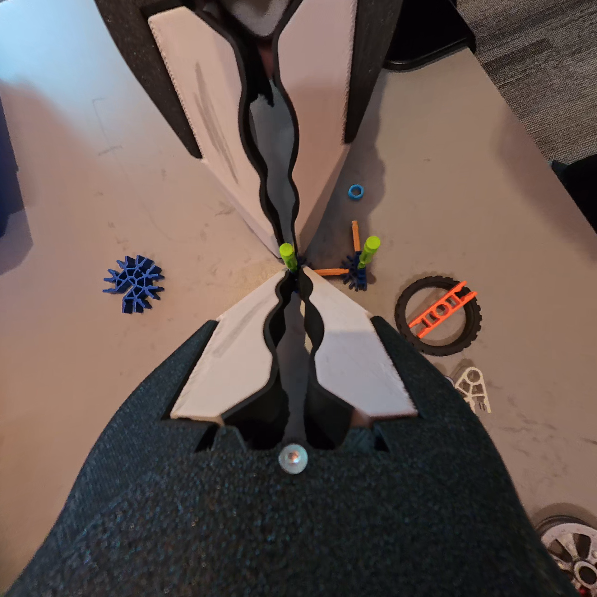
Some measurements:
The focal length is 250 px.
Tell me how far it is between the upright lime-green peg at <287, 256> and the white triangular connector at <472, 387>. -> 12.3 cm
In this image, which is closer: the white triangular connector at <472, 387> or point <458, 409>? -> point <458, 409>
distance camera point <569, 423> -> 13.1 cm
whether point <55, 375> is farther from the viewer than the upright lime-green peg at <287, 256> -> yes
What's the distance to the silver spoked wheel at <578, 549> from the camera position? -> 12.0 cm
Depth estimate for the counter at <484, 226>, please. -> 15.2 cm
